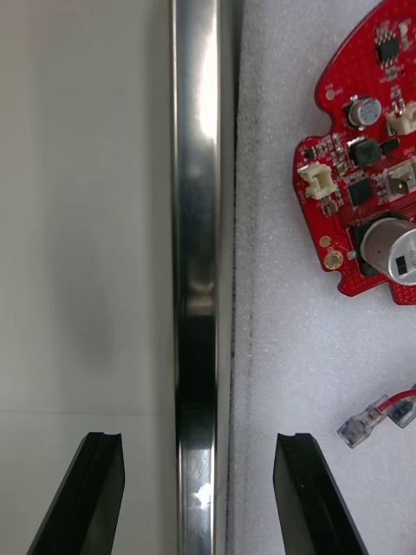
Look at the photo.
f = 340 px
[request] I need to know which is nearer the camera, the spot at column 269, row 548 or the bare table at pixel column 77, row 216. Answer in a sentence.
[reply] Between the bare table at pixel column 77, row 216 and the spot at column 269, row 548, the nearer to the camera turns out to be the bare table at pixel column 77, row 216.
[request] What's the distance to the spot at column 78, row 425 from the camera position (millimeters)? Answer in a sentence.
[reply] The distance from the camera to the spot at column 78, row 425 is 131mm.
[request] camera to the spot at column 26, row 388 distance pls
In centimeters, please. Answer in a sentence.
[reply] Looking through the camera, the spot at column 26, row 388 is about 12.6cm away.
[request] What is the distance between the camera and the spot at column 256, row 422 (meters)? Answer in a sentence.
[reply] Seen from the camera, the spot at column 256, row 422 lies at a depth of 0.124m.
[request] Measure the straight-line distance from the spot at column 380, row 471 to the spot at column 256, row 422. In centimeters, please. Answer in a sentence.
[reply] As the crow flies, the spot at column 380, row 471 to the spot at column 256, row 422 is 5.4cm.
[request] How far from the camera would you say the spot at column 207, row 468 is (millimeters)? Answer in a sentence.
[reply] The distance from the camera to the spot at column 207, row 468 is 98mm.
